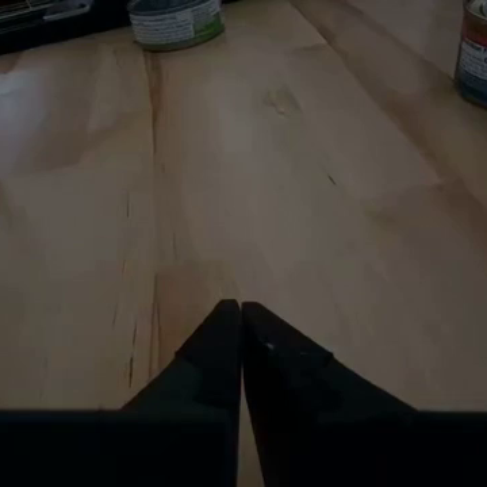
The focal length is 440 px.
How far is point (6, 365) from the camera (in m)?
0.162
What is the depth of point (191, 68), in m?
0.340
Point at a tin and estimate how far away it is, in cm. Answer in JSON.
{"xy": [173, 25], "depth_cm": 36.2}
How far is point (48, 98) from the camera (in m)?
0.349
